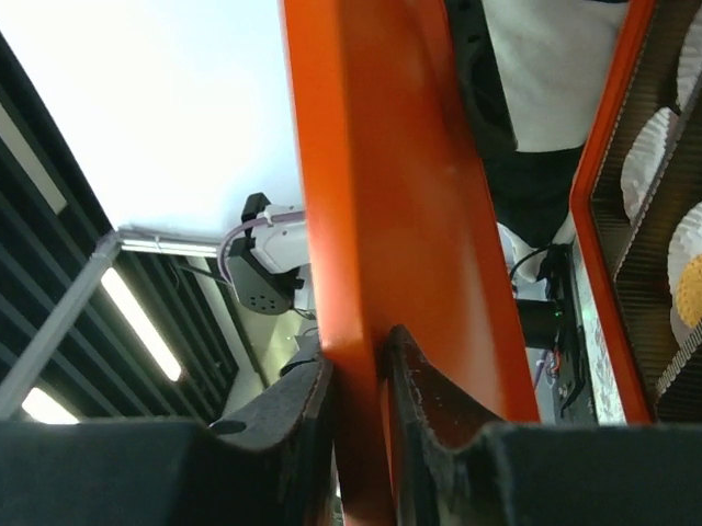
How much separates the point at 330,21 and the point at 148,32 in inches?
29.58

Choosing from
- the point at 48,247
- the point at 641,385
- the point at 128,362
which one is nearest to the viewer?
the point at 641,385

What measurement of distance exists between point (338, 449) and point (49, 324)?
3.522 feet

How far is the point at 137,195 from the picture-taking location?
1029mm

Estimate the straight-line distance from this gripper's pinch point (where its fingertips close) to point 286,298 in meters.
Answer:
0.43

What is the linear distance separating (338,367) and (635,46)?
350 mm

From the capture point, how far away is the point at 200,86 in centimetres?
78.8

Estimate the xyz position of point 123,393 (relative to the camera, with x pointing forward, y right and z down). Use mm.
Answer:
(3060, -1452, 839)

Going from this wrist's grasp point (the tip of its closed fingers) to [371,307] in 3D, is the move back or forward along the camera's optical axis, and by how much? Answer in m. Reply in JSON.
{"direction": "back", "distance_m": 0.032}

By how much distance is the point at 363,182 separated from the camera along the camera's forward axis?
121mm

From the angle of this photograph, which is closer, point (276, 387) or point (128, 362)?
point (276, 387)

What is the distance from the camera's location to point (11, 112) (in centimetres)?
203.2

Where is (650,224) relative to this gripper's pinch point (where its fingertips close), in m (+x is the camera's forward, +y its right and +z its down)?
(0.155, 0.194, -0.046)

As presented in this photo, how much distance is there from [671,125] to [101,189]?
105.1 centimetres

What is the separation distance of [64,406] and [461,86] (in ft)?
9.93

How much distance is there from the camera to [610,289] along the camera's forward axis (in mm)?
336

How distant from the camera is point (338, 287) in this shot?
0.374 feet

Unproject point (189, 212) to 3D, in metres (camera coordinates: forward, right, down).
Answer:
(1.034, -0.347, -0.110)

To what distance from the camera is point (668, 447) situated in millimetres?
31

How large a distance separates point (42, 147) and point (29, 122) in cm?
12.1

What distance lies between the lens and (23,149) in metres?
2.10

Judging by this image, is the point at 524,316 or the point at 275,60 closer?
the point at 524,316

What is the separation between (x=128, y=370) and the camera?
10.088 ft

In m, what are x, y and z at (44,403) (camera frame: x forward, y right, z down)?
(2.496, -1.594, 0.735)

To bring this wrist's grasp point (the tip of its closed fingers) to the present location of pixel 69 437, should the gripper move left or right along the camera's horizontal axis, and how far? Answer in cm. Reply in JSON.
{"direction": "left", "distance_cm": 2.4}

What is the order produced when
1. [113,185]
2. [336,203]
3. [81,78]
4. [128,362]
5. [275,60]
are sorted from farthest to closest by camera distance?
1. [128,362]
2. [113,185]
3. [81,78]
4. [275,60]
5. [336,203]

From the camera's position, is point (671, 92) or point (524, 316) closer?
point (671, 92)
